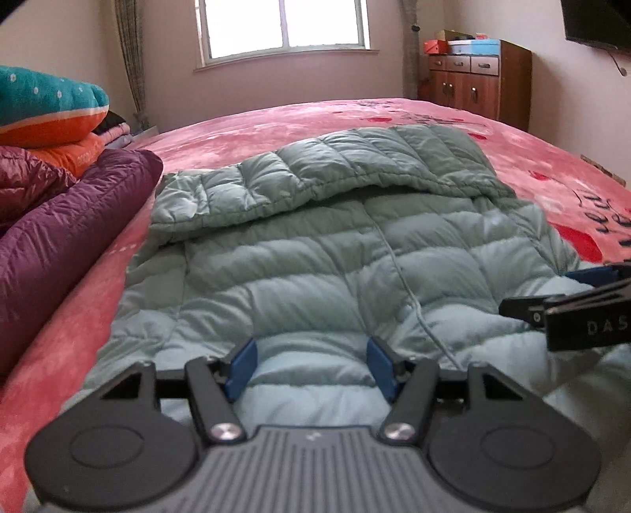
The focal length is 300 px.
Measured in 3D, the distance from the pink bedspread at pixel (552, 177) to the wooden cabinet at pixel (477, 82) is 57.8 in.
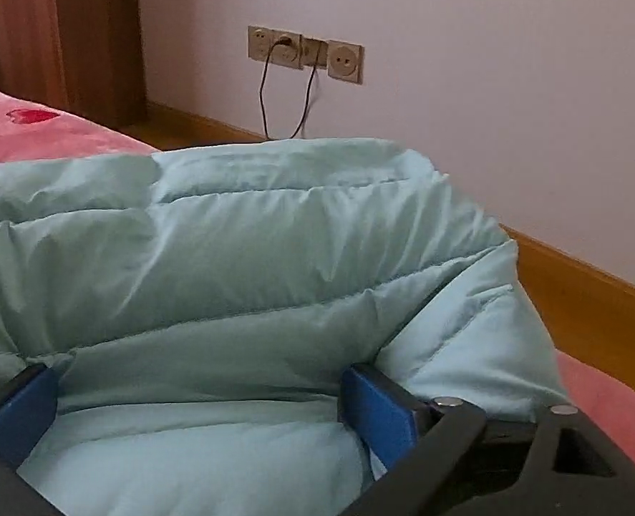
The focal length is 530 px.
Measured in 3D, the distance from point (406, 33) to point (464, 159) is 10.8 in.
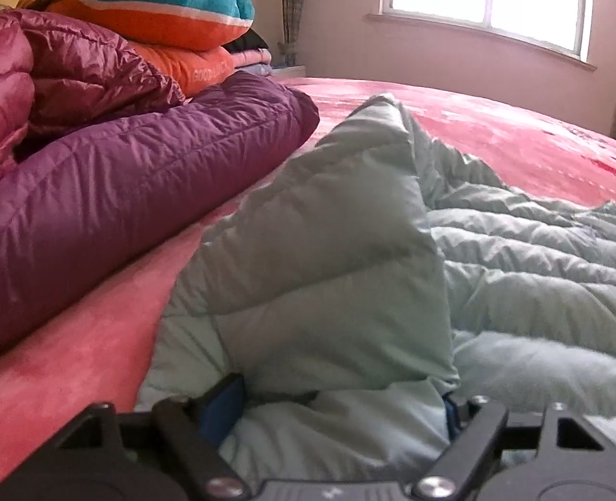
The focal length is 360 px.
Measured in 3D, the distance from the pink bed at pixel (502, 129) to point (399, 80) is 63.4 in.
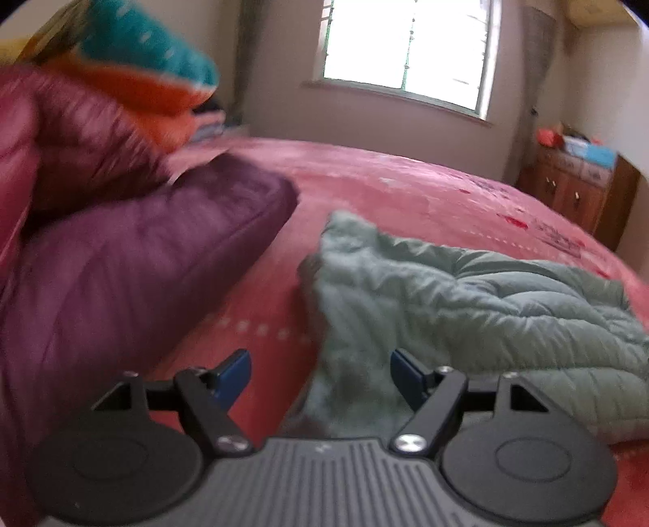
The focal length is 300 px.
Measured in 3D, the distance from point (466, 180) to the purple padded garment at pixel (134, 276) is 44.8 in.
